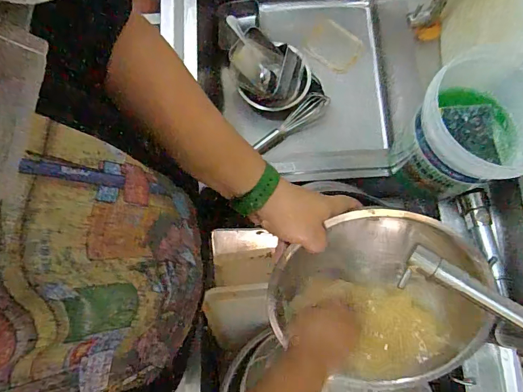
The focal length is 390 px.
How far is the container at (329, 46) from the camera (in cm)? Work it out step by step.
Edge pixels: (309, 31), (357, 61)
True size ~ 14.4 cm
Size in pixels = sqrt((357 - 309)**2 + (61 - 31)**2) = 57 px
Distance from the camera = focal length * true size / size in pixels = 390 * 14.4 / 57 = 98.5 cm
